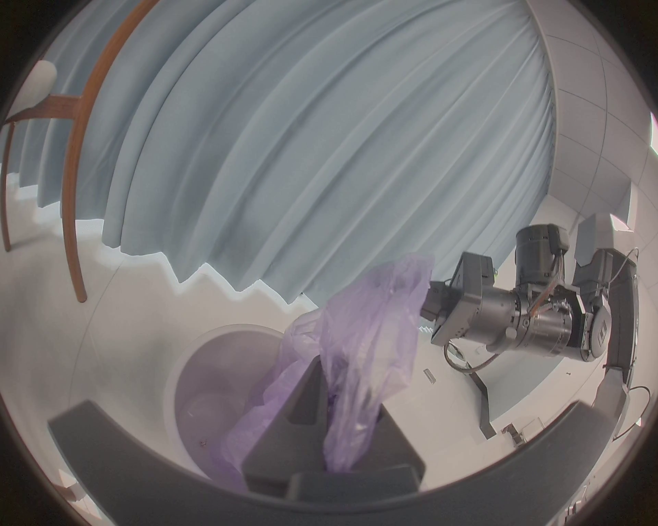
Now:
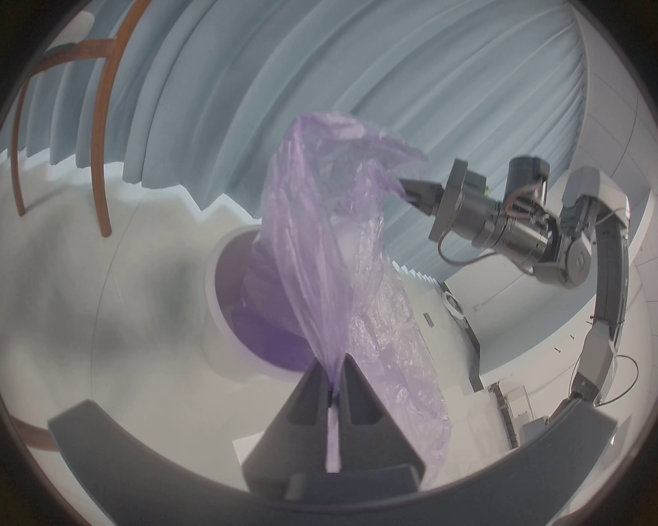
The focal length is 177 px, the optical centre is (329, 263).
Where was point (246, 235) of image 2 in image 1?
[214, 340]
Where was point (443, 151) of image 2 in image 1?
[427, 210]
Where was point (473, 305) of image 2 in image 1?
[474, 349]
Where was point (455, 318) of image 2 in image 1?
[457, 367]
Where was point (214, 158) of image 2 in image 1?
[193, 229]
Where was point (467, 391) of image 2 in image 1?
[479, 439]
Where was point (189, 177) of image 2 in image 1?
[168, 246]
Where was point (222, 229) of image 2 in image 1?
[202, 302]
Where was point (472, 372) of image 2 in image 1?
[482, 420]
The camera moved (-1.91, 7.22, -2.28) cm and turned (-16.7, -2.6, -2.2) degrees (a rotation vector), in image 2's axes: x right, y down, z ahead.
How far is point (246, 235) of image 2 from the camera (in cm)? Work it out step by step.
Match in image 1: (214, 340)
Lens distortion: too large to triangulate
Depth by eye ≈ 23.4 cm
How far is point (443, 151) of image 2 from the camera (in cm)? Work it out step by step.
Match in image 1: (427, 210)
Lens distortion: too large to triangulate
Depth by eye ≈ 60.5 cm
